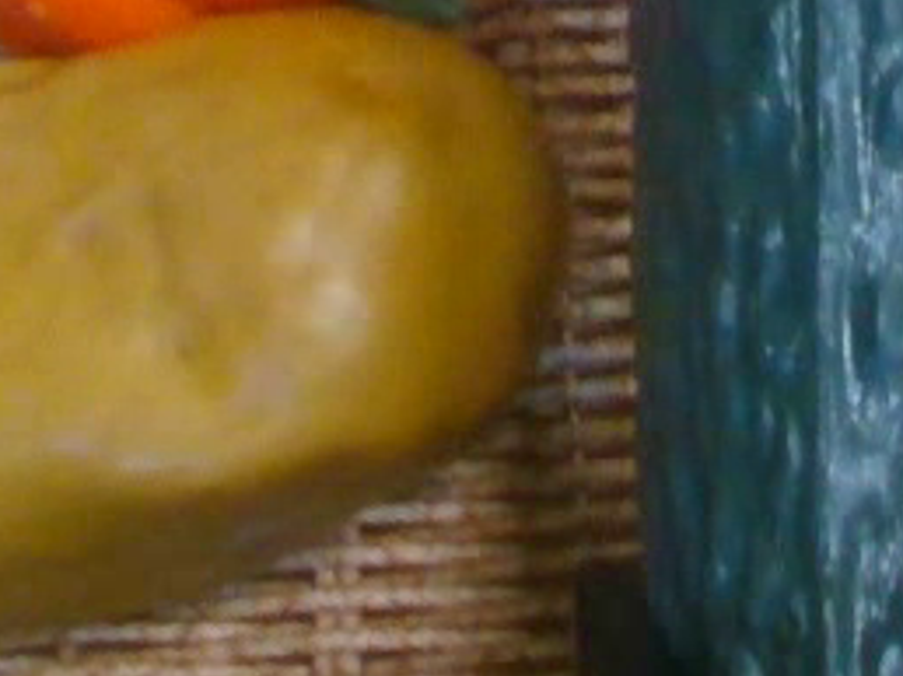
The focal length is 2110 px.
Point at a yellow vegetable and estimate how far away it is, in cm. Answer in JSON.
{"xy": [131, 316], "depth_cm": 21.1}
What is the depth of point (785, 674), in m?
0.15
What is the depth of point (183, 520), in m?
0.21
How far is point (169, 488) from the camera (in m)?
0.21
